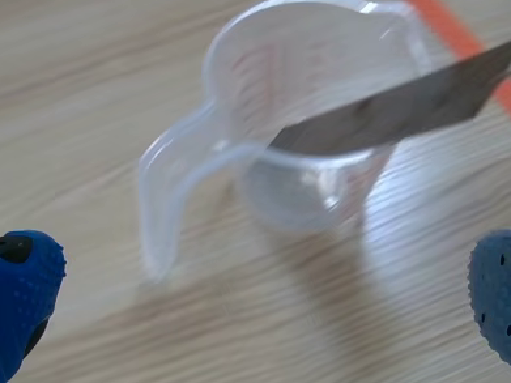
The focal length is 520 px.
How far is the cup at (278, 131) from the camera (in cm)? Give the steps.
True span ≈ 11.4 cm
Edges: (244, 11), (307, 231)
Apparent span = √((307 − 244)² + (231 − 11)²) = 229 px
Distance from the camera = focal length × true span ÷ apparent span = 520 × 11.4 ÷ 229 = 25.9 cm
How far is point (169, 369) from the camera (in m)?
0.24
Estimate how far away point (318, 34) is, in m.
0.24
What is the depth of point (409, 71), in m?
0.21
